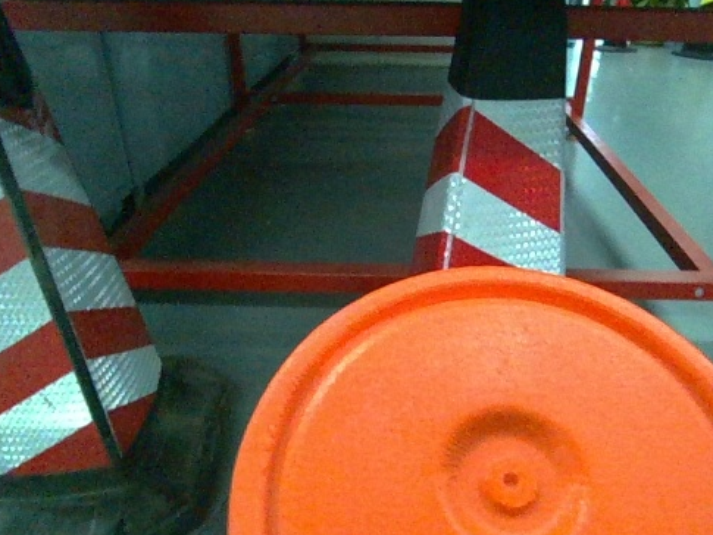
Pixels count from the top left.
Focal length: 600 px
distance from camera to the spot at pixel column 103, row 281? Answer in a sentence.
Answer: Measured from the camera, the spot at pixel column 103, row 281 is 71.0 centimeters away.
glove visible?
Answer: No
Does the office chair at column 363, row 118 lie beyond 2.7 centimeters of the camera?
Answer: I can't spot any office chair.
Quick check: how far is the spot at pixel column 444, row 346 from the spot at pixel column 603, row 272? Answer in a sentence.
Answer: The real-world distance between the spot at pixel column 444, row 346 and the spot at pixel column 603, row 272 is approximately 103.1 centimeters.
